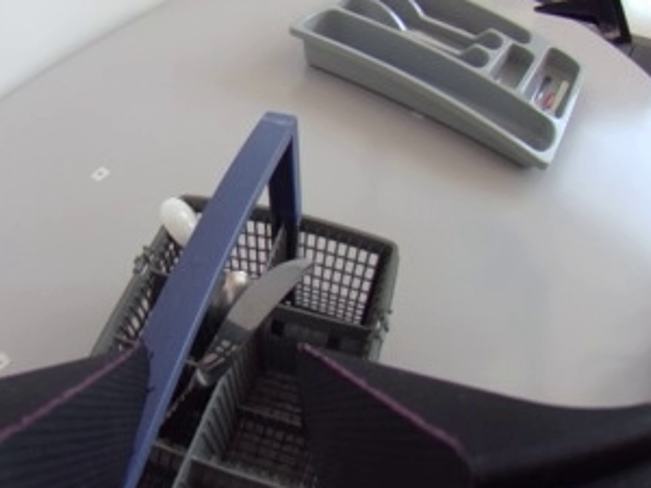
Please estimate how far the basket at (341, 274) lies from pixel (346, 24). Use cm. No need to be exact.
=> 42 cm
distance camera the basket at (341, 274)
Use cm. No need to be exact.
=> 35 cm
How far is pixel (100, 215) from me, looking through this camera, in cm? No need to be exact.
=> 46 cm
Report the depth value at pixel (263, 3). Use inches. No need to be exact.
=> 29 in
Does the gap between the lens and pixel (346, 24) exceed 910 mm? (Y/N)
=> N
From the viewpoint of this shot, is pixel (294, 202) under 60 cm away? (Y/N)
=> Y
